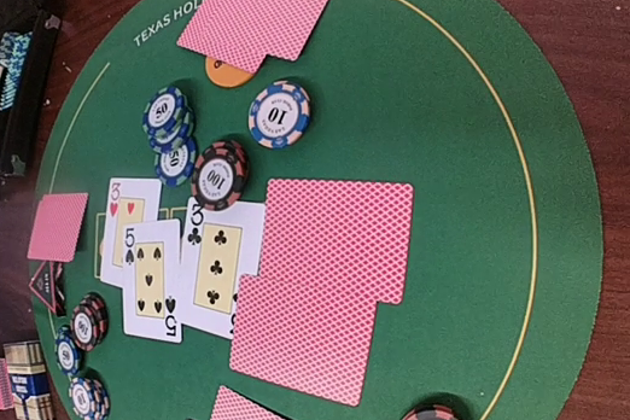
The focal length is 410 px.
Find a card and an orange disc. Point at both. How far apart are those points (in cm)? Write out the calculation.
Card: at (152, 251), depth ≈ 29.8 cm
Orange disc: at (222, 74), depth ≈ 26.7 cm
Difference across the image ≈ 13.4 cm
Depth difference = 29.8 − 26.7 = 3.1 cm
Total distance = √(difference across the image² + depth difference²) = √(13.4² + 3.1²) = 13.8 cm
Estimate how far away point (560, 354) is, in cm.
15.8
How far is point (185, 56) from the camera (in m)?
0.293
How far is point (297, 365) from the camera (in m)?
0.233
